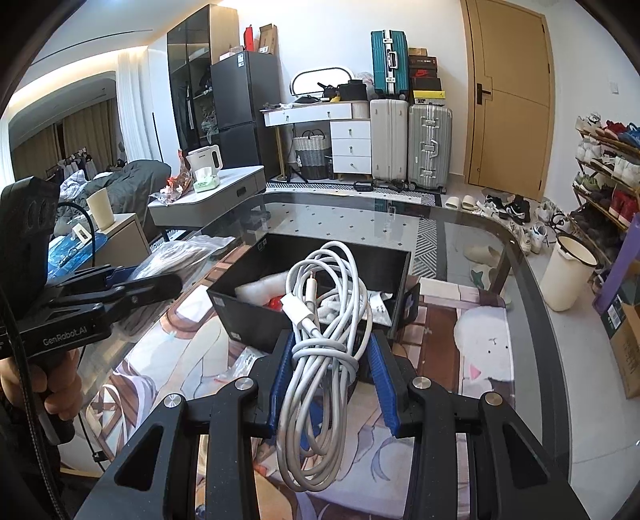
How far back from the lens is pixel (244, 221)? Pixel (244, 221) sits about 1.8 ft away.
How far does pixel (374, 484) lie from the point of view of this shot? Maybe 0.4 ft.
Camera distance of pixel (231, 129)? Somewhere near 6.6 ft.
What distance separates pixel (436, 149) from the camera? It's 5.2 ft away.
